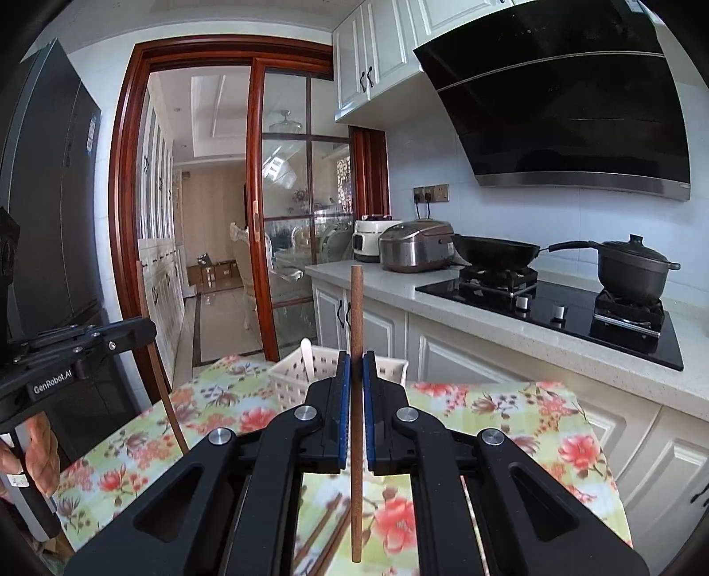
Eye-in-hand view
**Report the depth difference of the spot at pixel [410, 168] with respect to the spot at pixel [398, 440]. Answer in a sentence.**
Compared with the spot at pixel [398, 440], the spot at pixel [410, 168] is farther from the lens by 1.29m.

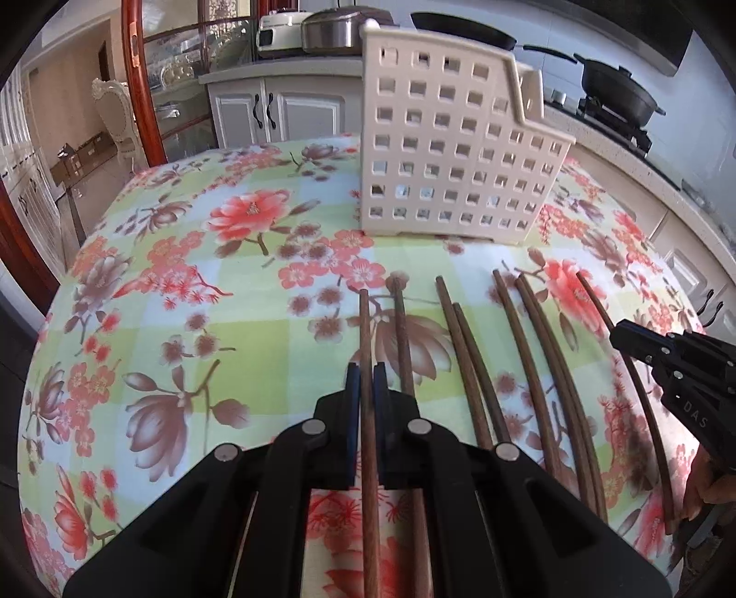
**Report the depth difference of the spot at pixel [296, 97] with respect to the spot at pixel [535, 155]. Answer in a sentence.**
Compared with the spot at pixel [535, 155], the spot at pixel [296, 97] is farther from the lens by 0.48m.

